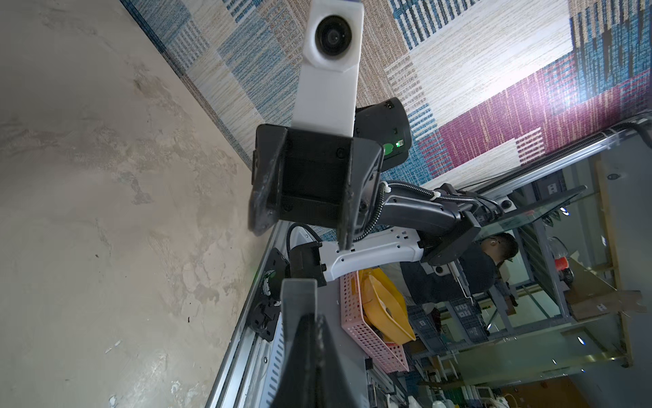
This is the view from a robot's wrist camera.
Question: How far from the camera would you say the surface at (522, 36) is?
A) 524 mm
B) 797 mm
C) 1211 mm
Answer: A

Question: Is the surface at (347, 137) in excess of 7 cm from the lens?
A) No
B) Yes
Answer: B

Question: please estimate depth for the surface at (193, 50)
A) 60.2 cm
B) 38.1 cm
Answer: A

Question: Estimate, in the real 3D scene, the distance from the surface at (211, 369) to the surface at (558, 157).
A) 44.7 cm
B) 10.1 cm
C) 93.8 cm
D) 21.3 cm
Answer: C

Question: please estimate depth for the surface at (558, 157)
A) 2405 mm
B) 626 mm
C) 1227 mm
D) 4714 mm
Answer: B

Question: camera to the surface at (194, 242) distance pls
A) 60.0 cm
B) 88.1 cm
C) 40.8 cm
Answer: C

